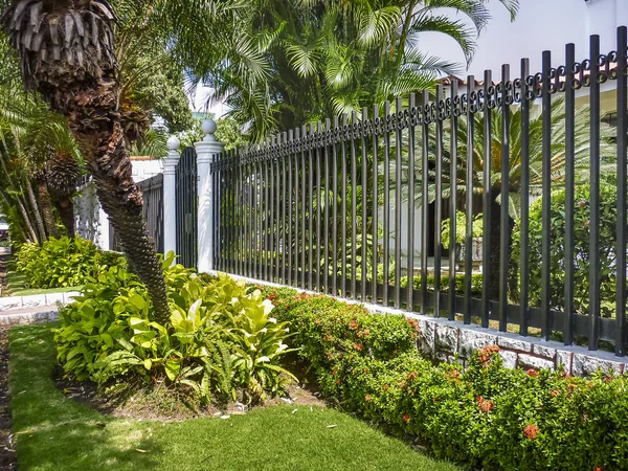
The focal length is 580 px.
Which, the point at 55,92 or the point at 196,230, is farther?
the point at 196,230

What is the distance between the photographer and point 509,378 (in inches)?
135

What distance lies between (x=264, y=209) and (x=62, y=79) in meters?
3.68

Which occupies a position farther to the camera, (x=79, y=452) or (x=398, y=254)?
(x=398, y=254)

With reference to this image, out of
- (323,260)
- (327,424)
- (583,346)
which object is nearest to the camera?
(583,346)

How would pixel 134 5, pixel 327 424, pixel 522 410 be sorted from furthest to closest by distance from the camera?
pixel 134 5
pixel 327 424
pixel 522 410

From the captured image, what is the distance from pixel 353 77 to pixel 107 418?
8165mm

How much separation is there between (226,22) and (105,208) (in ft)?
14.0

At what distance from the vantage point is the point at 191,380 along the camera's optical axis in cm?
493

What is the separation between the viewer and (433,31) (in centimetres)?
1267

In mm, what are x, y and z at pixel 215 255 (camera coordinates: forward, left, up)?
(9000, 1537, -317)

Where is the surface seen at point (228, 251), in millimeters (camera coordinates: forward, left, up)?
(8570, 1262, -240)

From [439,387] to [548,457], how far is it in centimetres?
91

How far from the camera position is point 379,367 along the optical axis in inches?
176

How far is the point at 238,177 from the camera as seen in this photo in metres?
8.26

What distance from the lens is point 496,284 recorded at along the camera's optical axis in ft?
22.6

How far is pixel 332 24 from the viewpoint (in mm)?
11242

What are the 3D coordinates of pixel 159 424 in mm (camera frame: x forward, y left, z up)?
(4512, 1202, -1471)

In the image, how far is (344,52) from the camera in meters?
10.8

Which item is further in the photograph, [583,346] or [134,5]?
[134,5]

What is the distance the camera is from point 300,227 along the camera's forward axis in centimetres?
694

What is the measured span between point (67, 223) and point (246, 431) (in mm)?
12841

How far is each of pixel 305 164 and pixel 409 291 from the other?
223 cm
